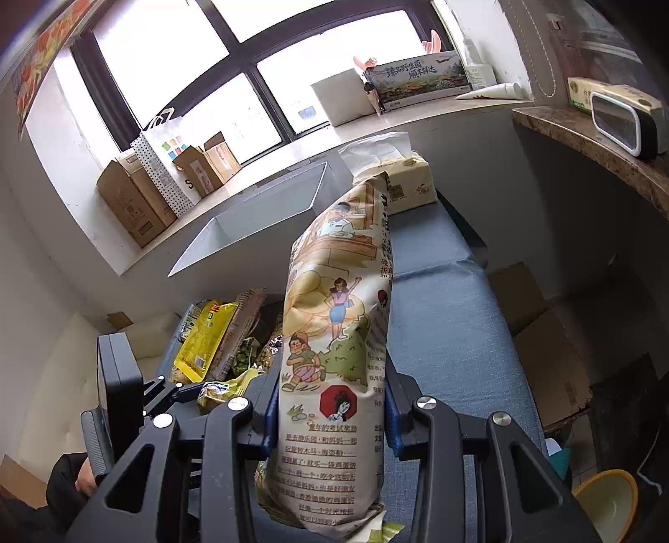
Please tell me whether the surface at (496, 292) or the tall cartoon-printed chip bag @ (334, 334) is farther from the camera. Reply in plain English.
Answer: Of the surface at (496, 292) and the tall cartoon-printed chip bag @ (334, 334), the camera is farther from the surface at (496, 292).
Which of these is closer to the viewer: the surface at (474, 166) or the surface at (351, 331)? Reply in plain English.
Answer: Of the two, the surface at (474, 166) and the surface at (351, 331), the one nearest the camera is the surface at (351, 331).
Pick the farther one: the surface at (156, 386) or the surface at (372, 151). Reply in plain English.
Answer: Between the surface at (156, 386) and the surface at (372, 151), the object deeper in the scene is the surface at (372, 151).
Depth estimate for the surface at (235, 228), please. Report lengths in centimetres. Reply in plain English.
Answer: Seen from the camera, the surface at (235, 228) lies at a depth of 54.0 cm.
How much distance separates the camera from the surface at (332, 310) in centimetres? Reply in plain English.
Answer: The distance from the camera to the surface at (332, 310) comes out to 9.1 cm.
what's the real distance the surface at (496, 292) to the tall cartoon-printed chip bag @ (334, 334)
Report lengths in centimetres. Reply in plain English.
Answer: The direct distance between the surface at (496, 292) and the tall cartoon-printed chip bag @ (334, 334) works out to 70.1 cm.
